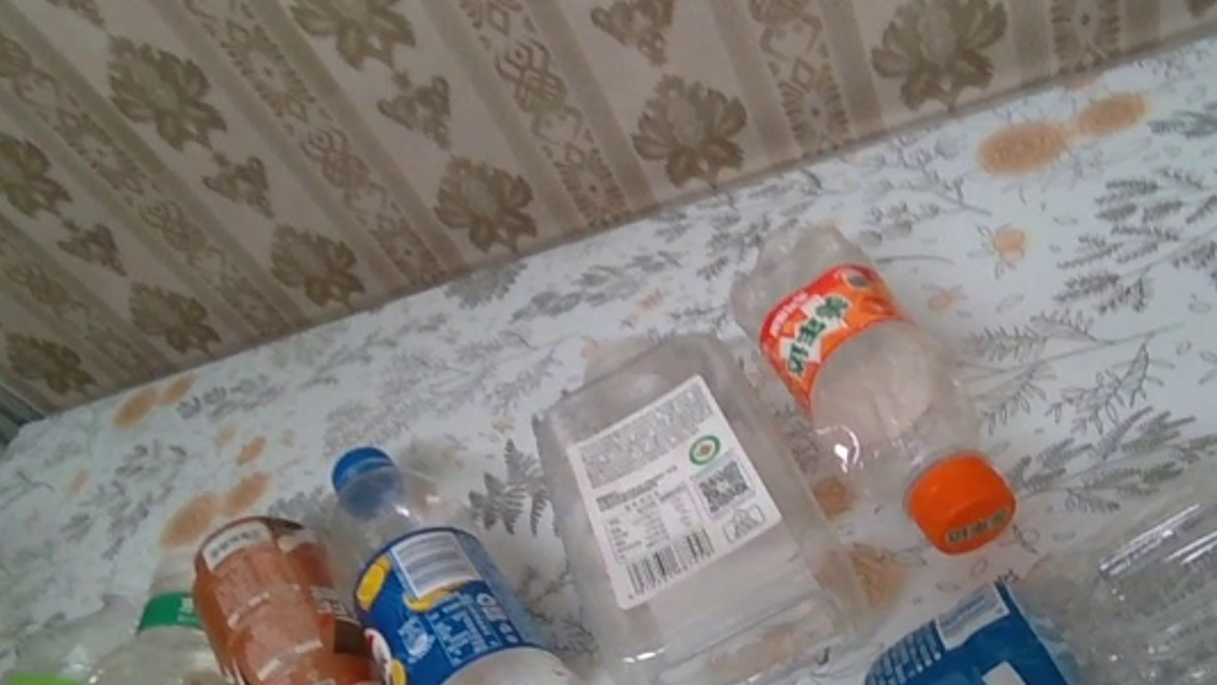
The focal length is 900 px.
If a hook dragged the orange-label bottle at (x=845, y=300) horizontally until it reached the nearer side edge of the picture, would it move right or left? right
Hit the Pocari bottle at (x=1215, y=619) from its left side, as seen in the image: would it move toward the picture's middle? no
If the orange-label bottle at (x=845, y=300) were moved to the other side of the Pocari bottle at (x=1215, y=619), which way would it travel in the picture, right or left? right
